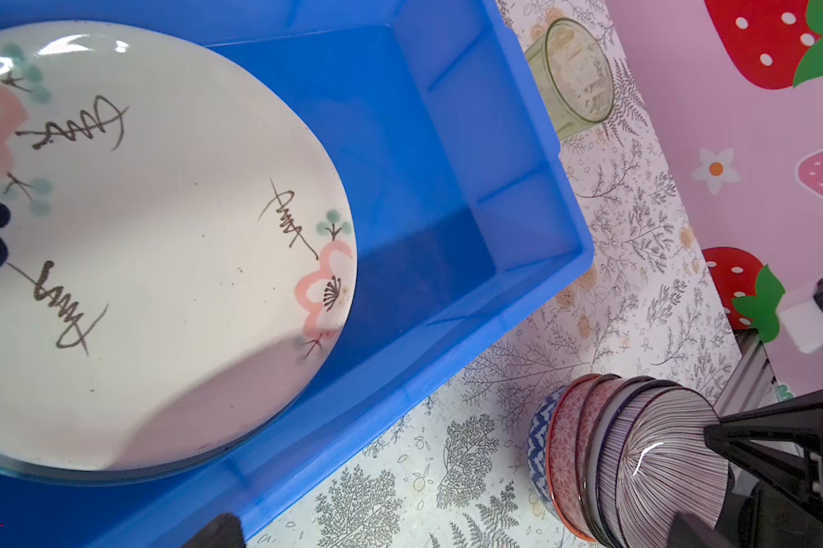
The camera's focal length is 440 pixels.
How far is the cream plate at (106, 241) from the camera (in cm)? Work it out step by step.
Actual size ~ 19.7 cm
Edge pixels: (104, 23), (104, 476)
Size in pixels = 476 - 23 = 453 px
Distance = focal length * actual size / size in pixels = 440 * 19.7 / 453 = 19.1 cm
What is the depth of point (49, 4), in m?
0.198
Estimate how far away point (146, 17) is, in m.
0.230
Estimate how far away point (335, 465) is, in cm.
19.2
